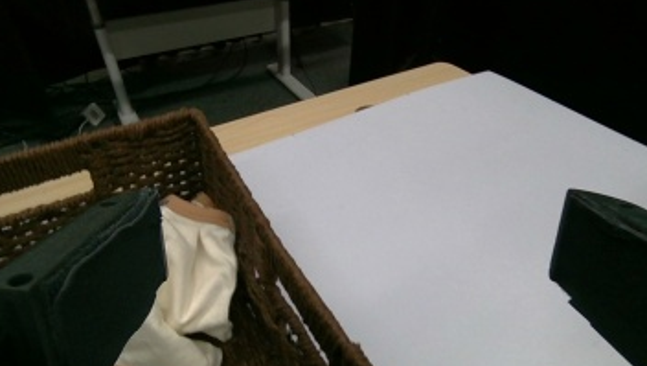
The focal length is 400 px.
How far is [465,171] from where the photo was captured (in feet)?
1.563

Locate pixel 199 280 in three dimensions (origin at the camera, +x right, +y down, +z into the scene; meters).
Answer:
(-0.087, 0.069, 0.280)

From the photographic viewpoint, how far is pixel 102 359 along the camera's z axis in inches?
2.63

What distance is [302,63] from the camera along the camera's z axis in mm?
2128

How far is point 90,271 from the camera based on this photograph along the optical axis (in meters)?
0.064

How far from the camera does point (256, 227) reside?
253 mm

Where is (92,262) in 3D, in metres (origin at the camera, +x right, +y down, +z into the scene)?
(-0.038, 0.013, 0.065)

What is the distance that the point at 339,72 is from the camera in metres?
2.060

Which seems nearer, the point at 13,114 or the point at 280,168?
the point at 280,168

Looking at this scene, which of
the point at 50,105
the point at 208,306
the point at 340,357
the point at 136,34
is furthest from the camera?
the point at 50,105

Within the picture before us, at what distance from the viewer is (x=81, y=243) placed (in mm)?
66

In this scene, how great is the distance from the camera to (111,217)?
76mm

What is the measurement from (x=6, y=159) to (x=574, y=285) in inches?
13.15

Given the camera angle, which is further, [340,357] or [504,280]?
[504,280]

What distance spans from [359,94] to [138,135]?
0.411 m

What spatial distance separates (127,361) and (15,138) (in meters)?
1.666

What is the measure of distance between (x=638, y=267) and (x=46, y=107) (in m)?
1.828

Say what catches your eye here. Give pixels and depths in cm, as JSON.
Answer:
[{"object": "cloth", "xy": [186, 298], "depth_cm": 26.8}]
